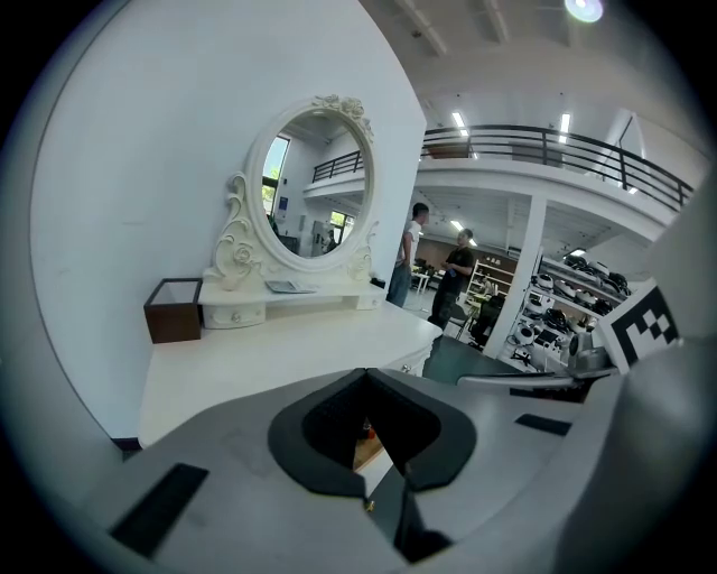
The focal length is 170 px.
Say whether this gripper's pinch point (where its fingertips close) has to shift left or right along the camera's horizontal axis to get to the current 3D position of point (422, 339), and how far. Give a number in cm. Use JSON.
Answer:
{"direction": "right", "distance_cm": 23.4}

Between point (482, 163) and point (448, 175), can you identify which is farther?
point (448, 175)

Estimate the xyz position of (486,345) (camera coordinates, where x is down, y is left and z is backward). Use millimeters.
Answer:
(845, -1829, -2062)

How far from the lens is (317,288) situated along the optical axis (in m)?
0.60

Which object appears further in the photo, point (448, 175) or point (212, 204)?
point (448, 175)

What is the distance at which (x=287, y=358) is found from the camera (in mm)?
366

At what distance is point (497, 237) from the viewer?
3.56 meters

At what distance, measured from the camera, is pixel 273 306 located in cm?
57.3

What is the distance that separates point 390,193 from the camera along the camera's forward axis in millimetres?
821

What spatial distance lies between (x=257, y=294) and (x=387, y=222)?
71.6cm

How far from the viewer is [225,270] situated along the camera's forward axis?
425mm

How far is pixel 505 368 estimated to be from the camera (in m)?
1.74

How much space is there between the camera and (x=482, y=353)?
6.889 ft

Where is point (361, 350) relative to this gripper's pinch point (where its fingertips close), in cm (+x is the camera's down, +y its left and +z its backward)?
(12.8, 0.5, -36.3)

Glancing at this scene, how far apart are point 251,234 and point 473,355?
2.69m

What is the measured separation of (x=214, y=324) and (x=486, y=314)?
3084 millimetres

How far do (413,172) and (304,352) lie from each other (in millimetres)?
1147

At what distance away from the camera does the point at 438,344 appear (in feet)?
7.27

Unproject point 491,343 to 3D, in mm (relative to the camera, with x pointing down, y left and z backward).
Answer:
(802, -1871, -2018)

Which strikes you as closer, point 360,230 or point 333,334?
point 333,334

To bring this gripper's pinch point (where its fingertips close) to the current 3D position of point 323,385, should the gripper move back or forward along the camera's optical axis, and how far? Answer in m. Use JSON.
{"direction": "back", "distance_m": 0.026}

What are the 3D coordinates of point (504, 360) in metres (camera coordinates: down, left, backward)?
(1.065, -2.106, -1.930)

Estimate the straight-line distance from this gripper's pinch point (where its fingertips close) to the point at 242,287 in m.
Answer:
0.50

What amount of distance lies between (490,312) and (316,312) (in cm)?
273.6

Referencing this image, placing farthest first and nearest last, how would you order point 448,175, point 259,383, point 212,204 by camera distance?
point 448,175 → point 212,204 → point 259,383

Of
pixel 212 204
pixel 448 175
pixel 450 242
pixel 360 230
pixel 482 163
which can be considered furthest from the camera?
pixel 450 242

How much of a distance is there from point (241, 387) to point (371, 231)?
2.415ft
